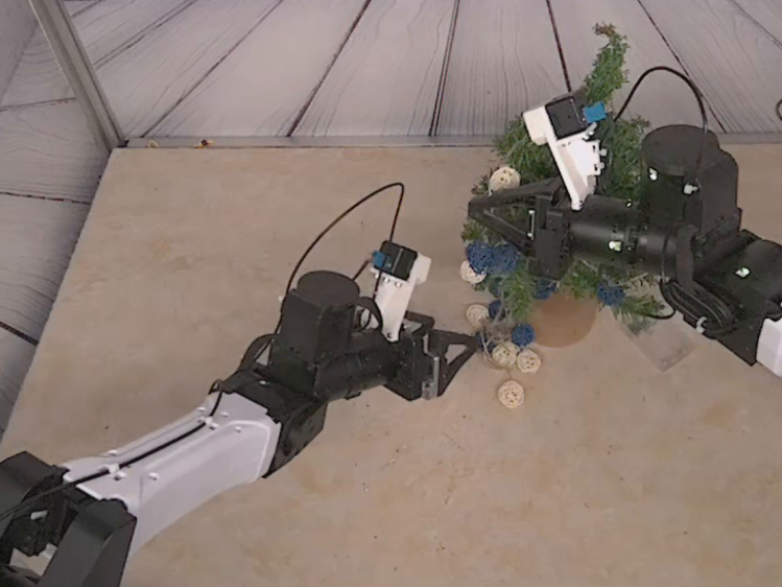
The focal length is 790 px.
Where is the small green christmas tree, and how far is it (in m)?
(564, 310), 0.974 m
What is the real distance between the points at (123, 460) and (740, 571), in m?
0.65
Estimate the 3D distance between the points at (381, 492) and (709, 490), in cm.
36.8
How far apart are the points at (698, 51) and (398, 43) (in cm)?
44.4
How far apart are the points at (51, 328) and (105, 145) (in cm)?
33.1
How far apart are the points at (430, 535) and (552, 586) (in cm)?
13.7
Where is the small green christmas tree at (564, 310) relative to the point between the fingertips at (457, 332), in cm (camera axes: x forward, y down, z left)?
12.2, -0.6, -13.4
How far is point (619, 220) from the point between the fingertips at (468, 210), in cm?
14.1
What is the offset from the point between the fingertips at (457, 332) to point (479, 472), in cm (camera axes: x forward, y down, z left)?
4.7, 16.8, -2.6
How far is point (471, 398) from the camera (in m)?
0.95
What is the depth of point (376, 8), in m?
1.10
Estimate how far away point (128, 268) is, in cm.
109.5
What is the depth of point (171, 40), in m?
1.13
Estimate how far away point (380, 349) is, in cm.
75.9
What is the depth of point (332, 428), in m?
0.94
